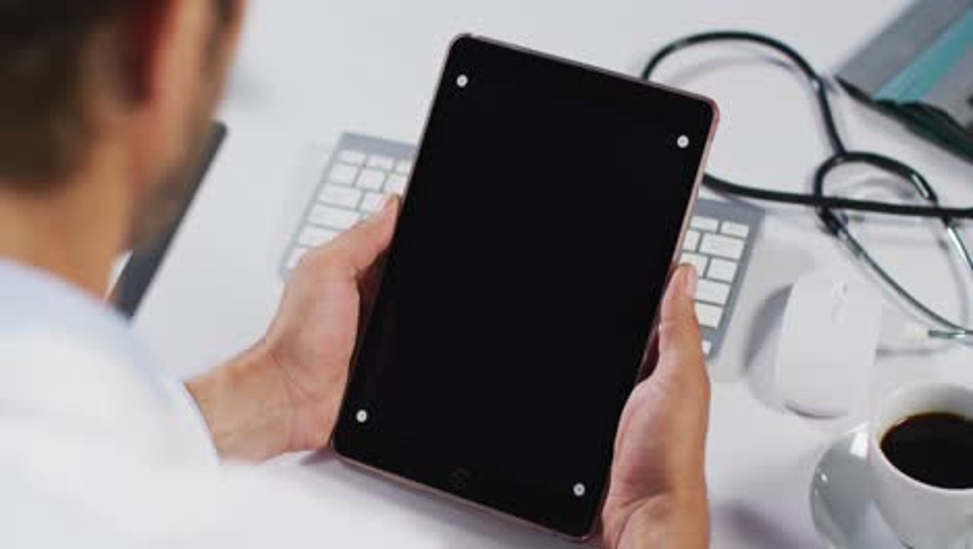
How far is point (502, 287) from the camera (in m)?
1.217
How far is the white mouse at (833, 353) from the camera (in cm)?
122.4
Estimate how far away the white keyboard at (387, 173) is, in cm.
133.5
